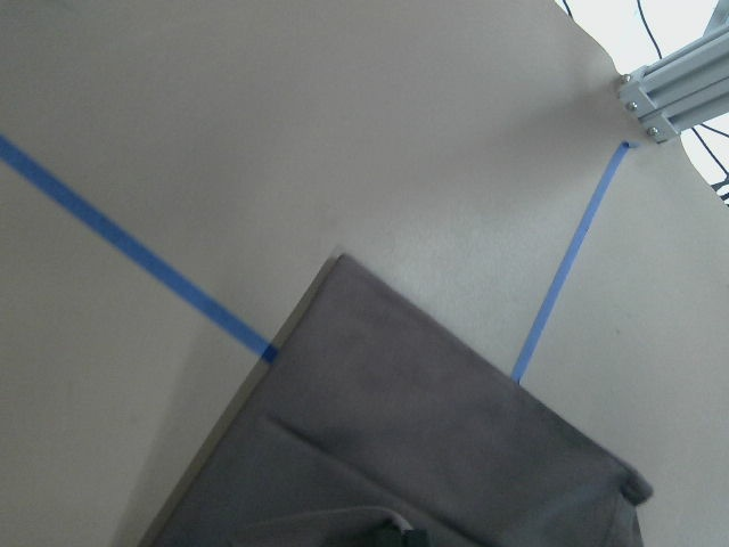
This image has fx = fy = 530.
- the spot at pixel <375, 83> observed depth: 37.6 centimetres.
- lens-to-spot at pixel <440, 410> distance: 35.4 centimetres.
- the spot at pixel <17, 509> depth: 24.6 centimetres.
